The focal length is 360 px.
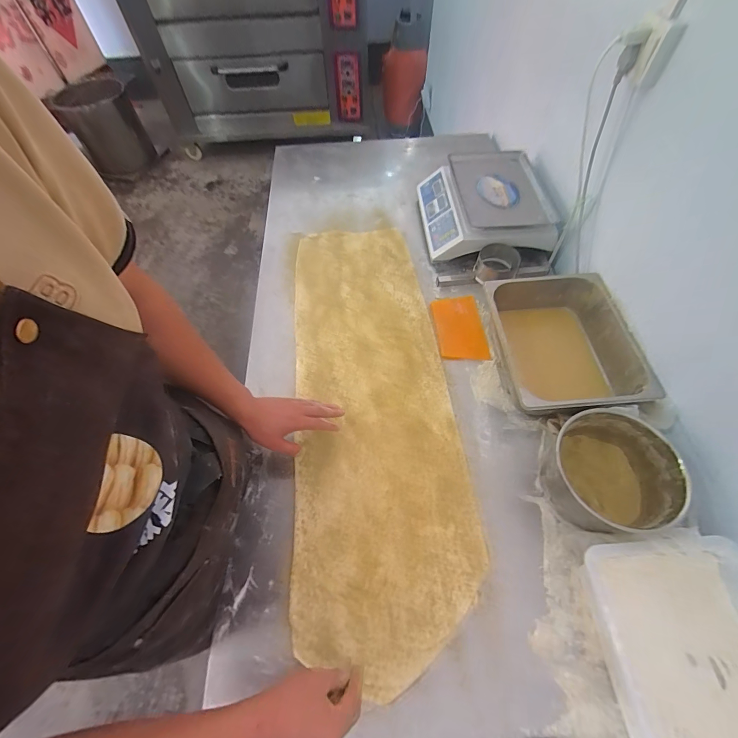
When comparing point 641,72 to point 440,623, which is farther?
point 641,72

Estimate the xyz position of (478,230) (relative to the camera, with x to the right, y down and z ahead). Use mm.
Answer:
(281, -357, 914)

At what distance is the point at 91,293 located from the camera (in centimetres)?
25.9

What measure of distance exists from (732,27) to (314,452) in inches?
39.37

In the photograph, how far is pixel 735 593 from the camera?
1.723 ft

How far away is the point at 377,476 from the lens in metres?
0.678

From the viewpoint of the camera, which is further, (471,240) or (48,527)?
(471,240)

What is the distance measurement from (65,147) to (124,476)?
0.884 ft

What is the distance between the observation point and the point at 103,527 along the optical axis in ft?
0.962

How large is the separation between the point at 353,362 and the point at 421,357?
15.6 centimetres

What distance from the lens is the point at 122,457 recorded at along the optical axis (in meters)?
0.320

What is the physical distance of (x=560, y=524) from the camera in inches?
24.91

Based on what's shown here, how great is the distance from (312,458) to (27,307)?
1.799 feet

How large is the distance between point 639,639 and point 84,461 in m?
0.801

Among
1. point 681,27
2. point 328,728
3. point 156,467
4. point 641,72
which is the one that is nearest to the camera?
point 156,467

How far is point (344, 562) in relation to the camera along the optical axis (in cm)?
60.7

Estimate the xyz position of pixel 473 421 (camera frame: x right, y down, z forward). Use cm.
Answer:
(21.9, 11.1, 74.5)

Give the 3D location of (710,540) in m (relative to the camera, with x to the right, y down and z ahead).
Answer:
(0.521, 0.261, 0.543)

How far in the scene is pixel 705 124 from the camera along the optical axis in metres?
0.737

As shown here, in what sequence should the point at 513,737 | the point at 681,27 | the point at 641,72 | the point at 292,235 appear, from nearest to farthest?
the point at 513,737, the point at 681,27, the point at 641,72, the point at 292,235

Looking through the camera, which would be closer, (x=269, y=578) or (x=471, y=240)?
(x=269, y=578)

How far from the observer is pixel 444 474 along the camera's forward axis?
26.76 inches

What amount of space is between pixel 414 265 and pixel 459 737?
3.122 ft
